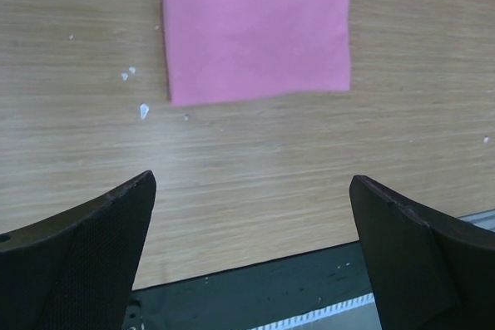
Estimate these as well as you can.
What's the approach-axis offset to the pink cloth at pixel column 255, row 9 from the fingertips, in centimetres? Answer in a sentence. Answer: Only counting the approach direction, the pink cloth at pixel column 255, row 9 is forward of the fingertip plane by 25.7 centimetres.
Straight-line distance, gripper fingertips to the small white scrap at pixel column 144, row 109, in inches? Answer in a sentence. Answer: The straight-line distance between the gripper tips and the small white scrap at pixel column 144, row 109 is 9.7 inches.
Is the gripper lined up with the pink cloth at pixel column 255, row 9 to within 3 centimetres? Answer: Nope
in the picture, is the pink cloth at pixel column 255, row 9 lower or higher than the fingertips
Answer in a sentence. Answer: In the picture, the pink cloth at pixel column 255, row 9 appears higher than the fingertips.
